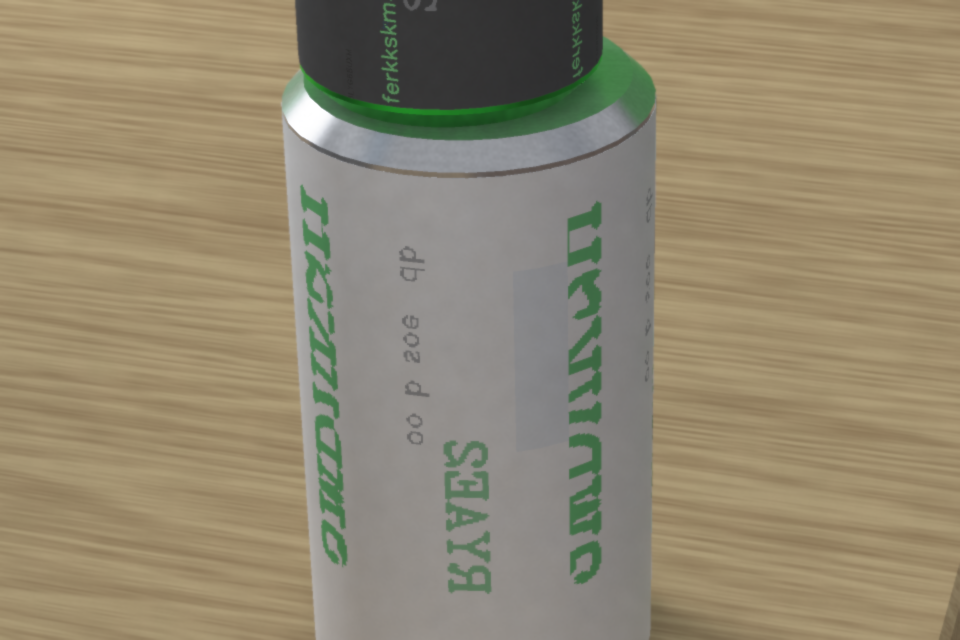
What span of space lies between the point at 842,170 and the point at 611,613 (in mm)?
251

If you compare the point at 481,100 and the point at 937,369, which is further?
the point at 937,369

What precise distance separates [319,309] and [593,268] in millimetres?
50

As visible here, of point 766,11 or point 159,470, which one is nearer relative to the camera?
point 159,470

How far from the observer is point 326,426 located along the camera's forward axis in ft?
1.52

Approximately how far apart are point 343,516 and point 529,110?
0.09 m

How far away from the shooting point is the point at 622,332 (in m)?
0.45

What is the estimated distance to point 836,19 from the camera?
79.6cm

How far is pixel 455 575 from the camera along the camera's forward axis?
463mm

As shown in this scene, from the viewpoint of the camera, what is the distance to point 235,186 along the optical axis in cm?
69.9

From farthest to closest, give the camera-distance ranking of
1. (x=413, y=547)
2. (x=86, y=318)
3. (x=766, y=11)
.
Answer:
(x=766, y=11) → (x=86, y=318) → (x=413, y=547)

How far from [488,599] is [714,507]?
100mm

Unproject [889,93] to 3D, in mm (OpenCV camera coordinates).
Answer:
(118, -65, 744)

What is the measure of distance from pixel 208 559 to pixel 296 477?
0.118 feet

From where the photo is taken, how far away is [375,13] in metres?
0.42

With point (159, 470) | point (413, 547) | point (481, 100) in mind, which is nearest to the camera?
point (481, 100)

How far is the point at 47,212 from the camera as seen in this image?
0.69 meters

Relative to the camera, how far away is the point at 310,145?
438 mm

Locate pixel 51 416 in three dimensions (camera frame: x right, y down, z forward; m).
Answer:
(-0.099, 0.022, 0.592)

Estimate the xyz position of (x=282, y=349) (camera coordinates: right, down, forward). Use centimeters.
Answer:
(-4.7, 0.7, 61.8)

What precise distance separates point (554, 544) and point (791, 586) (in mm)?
81

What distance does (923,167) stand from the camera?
0.70m
